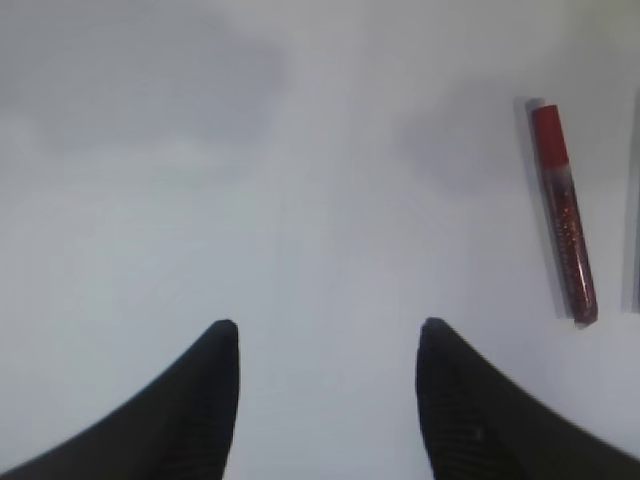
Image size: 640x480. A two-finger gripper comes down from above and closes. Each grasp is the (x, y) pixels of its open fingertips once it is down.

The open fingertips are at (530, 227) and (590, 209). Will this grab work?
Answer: Yes

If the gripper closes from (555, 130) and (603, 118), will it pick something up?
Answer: No

